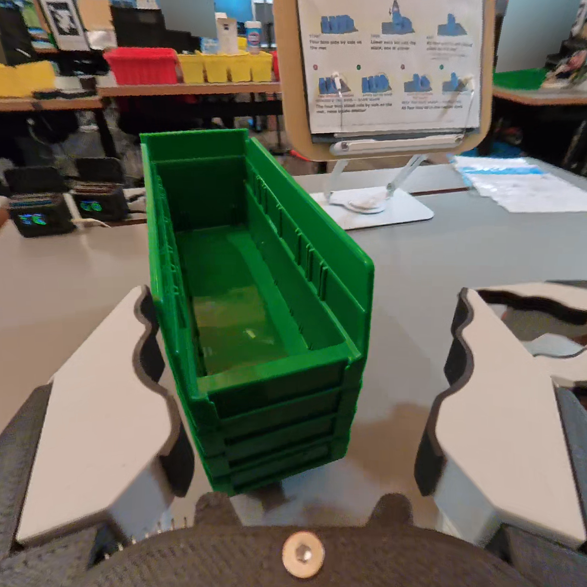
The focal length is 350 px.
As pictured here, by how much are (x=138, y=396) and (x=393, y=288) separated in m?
0.43

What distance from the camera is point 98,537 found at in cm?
5.4

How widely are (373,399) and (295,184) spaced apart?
0.21 meters

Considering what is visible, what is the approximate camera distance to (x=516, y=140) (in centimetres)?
302.9

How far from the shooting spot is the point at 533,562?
0.05m

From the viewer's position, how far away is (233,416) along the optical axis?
0.19m

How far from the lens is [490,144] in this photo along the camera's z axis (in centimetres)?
255.6

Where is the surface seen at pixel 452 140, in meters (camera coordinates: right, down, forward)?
(0.248, -0.234, 0.547)

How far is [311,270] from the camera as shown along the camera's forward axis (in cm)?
24.4

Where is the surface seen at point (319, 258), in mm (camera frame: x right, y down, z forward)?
(18, -21, 227)

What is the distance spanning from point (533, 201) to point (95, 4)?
3.87 metres

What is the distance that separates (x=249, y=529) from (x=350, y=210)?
2.153 ft

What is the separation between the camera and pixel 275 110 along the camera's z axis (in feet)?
6.08

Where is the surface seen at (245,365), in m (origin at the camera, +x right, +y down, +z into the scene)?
(-0.035, 0.056, 0.262)

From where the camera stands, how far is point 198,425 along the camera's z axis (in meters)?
0.18

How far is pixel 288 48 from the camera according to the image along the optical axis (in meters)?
0.49
